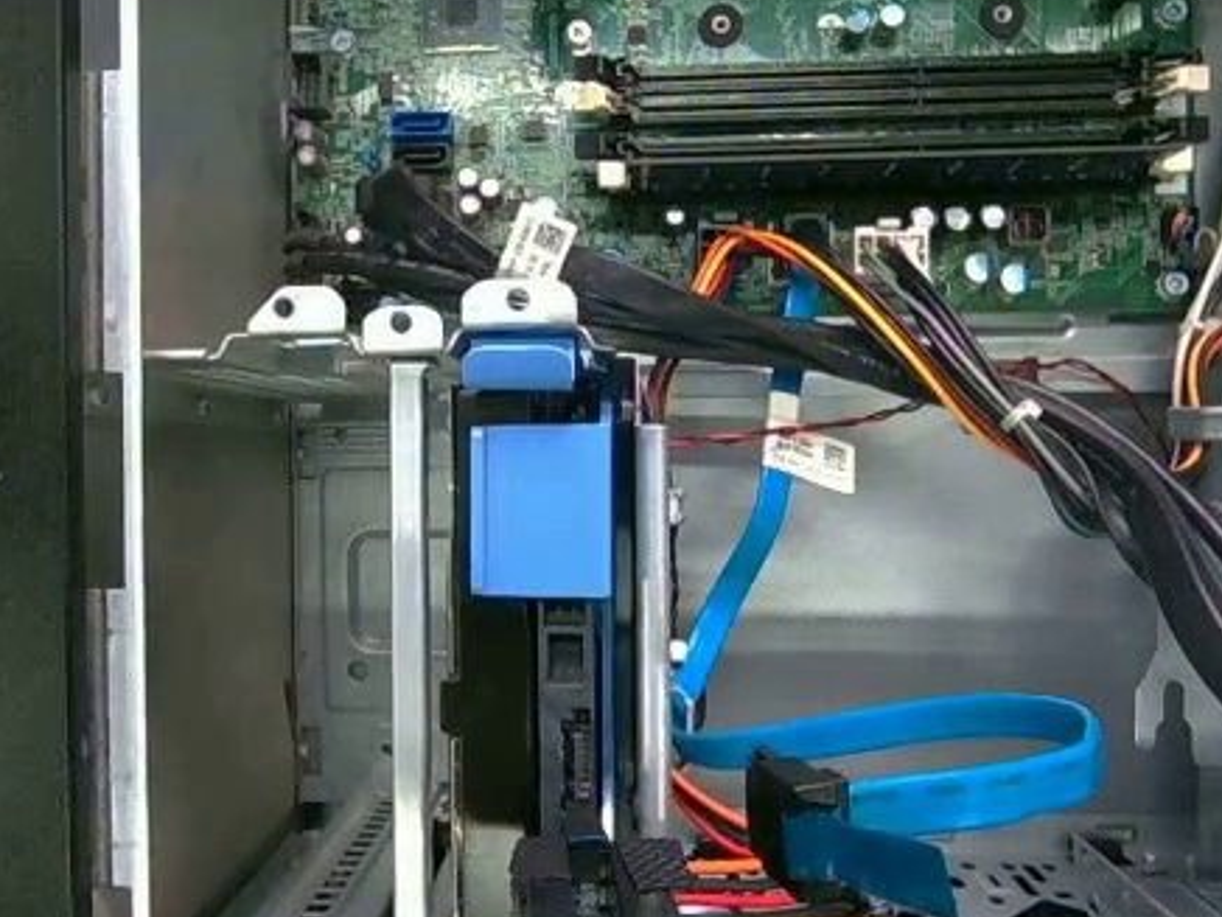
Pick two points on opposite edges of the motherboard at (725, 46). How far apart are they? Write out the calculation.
Real size ≈ 24.4 cm
Edges: (292, 46), (1195, 46)
Size in pixels = 1195 - 292 = 903 px
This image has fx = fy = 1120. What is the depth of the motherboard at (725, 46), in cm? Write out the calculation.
Distance from the camera = focal length × real size / size in pixels = 1120 × 24.4 / 903 = 30.3 cm
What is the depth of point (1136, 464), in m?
0.23
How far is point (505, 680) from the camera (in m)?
0.17
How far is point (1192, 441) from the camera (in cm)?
27.1
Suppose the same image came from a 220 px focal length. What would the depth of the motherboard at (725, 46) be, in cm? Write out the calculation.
Distance from the camera = focal length × real size / size in pixels = 220 × 24.4 / 903 = 5.9 cm
